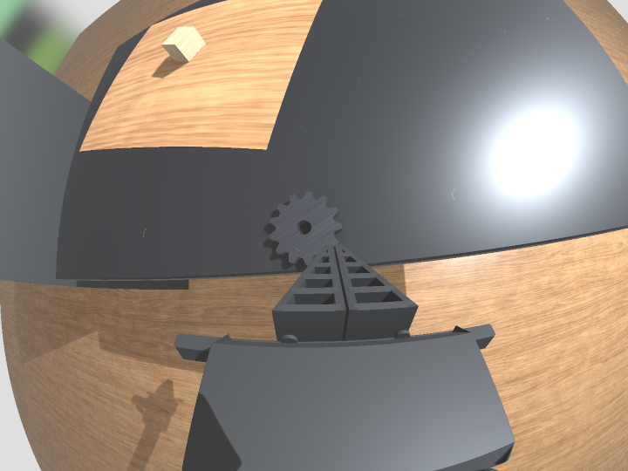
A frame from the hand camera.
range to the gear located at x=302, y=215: 20.2 cm
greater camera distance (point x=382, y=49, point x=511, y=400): point x=511, y=400
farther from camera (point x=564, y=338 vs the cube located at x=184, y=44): point x=564, y=338
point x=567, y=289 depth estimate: 70.0 cm
